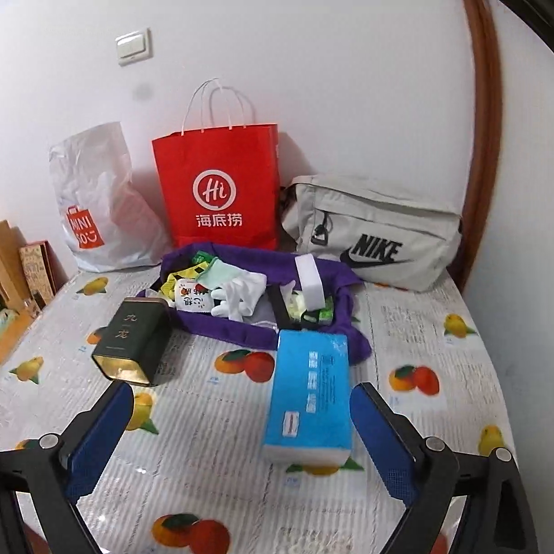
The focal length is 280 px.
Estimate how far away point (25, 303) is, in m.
0.723
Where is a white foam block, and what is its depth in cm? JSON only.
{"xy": [310, 279], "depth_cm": 38.9}
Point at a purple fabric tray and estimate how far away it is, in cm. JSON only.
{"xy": [277, 265], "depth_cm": 53.4}
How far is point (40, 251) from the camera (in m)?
0.762
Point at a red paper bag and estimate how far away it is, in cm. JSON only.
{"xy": [217, 175], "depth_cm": 47.7}
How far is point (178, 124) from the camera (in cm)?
51.9
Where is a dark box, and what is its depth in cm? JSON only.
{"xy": [129, 350], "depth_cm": 33.1}
